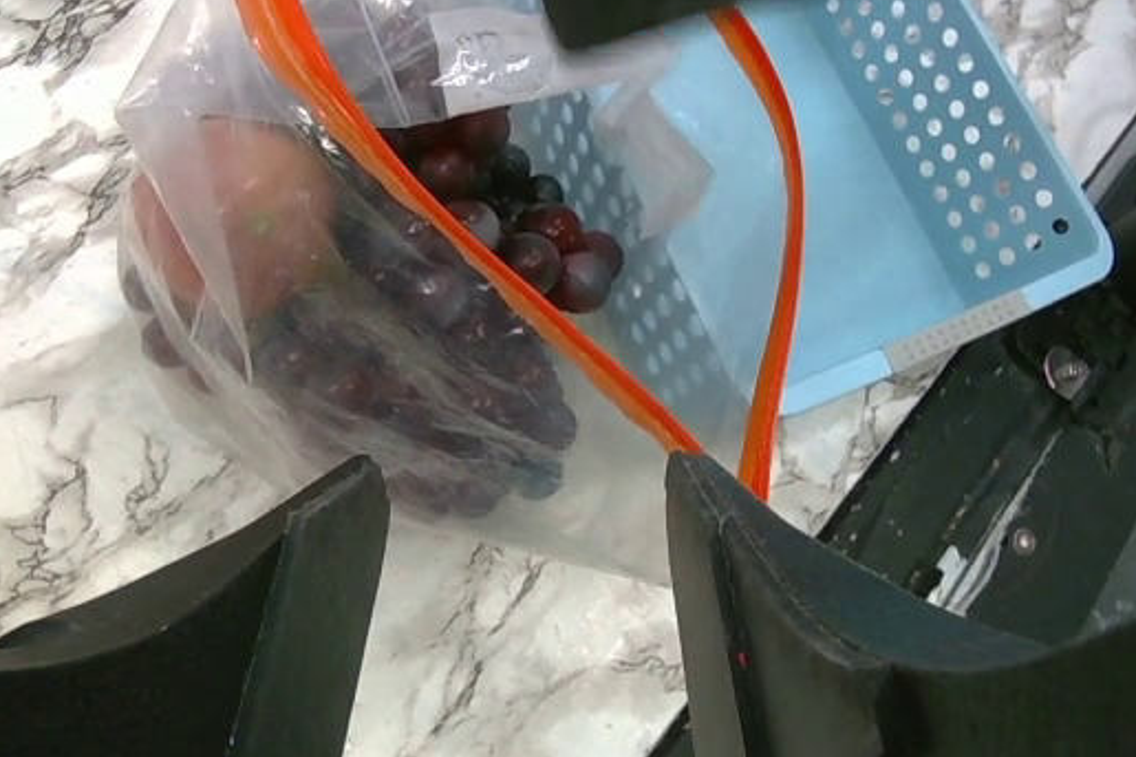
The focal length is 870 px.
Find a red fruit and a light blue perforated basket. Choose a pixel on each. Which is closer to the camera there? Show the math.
Red fruit: at (554, 221), depth ≈ 28.0 cm
Light blue perforated basket: at (951, 221), depth ≈ 43.8 cm
Comparison: 28.0 < 43.8
Closer to the camera: red fruit
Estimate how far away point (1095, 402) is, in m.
0.45
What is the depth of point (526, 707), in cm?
32.4
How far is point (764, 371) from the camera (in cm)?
21.4
